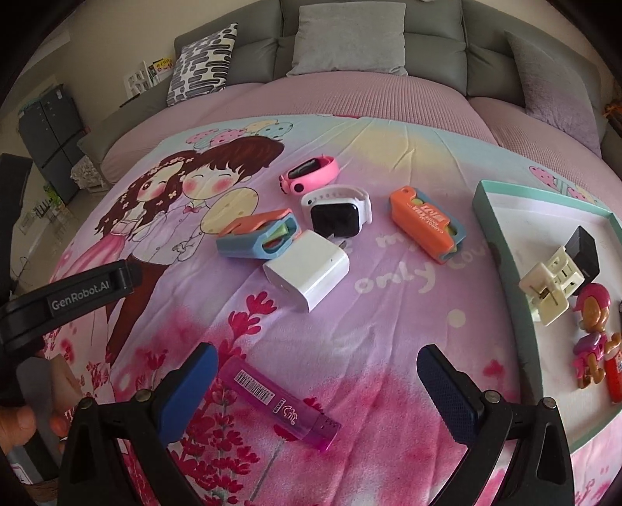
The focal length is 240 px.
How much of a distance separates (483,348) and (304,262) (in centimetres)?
13.3

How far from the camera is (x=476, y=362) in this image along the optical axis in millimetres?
120

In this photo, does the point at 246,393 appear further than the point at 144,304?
No

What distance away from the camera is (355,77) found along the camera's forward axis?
1.621 feet

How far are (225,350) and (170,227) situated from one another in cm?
16.9

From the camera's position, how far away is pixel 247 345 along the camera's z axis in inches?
5.92

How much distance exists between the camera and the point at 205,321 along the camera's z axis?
0.532ft

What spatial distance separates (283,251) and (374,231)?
8.0cm

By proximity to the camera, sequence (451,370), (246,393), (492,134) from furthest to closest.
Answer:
(492,134), (246,393), (451,370)

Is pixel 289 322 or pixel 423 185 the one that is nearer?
pixel 289 322

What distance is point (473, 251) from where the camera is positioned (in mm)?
165

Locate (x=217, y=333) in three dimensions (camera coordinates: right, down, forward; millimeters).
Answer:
(-69, 41, 156)

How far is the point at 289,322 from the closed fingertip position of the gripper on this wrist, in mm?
33

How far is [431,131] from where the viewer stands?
0.28 m

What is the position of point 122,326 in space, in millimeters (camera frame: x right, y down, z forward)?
(-182, 49, 168)

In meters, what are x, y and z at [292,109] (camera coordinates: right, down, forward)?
(-0.046, -0.336, 0.401)

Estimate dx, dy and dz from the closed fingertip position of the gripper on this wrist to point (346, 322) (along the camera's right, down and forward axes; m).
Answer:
(0.019, -0.006, 0.023)

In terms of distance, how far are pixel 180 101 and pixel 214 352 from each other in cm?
125.1

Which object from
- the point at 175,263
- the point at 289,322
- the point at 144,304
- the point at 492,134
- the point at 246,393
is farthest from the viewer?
the point at 492,134

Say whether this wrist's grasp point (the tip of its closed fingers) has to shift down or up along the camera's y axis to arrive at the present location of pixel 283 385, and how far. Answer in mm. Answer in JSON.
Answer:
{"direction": "down", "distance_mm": 31}

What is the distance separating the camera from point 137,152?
618 millimetres

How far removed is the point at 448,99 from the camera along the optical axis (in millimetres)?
405

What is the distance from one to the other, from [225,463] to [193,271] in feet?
0.51

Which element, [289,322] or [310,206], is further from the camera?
[310,206]

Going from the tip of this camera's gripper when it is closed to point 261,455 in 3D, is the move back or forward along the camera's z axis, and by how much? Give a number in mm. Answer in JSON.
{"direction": "back", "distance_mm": 21}

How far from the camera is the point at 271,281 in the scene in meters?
0.17

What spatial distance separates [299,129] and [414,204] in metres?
0.23
